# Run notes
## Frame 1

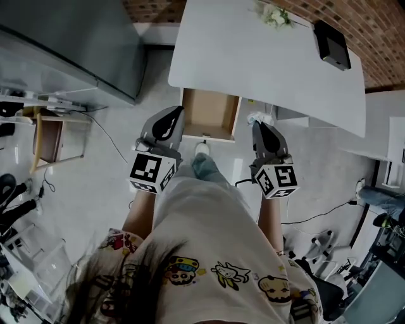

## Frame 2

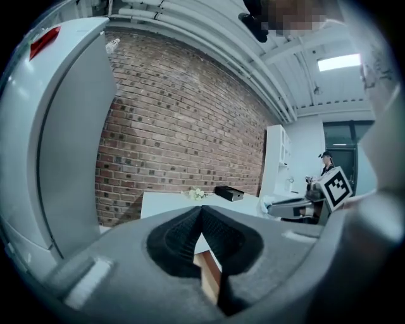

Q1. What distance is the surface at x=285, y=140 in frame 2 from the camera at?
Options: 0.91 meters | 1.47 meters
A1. 1.47 meters

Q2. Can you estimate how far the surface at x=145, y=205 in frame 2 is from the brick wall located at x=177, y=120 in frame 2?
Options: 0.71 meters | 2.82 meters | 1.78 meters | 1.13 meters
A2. 0.71 meters

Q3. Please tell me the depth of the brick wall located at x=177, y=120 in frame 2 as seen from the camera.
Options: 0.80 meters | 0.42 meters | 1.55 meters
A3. 0.80 meters

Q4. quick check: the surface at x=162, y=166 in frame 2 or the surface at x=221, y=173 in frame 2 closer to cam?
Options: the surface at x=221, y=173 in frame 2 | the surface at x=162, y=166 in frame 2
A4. the surface at x=162, y=166 in frame 2

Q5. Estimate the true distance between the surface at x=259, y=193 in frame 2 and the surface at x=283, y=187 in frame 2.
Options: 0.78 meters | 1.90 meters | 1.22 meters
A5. 0.78 meters

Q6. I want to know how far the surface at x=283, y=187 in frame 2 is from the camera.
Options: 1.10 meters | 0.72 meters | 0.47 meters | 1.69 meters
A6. 1.69 meters

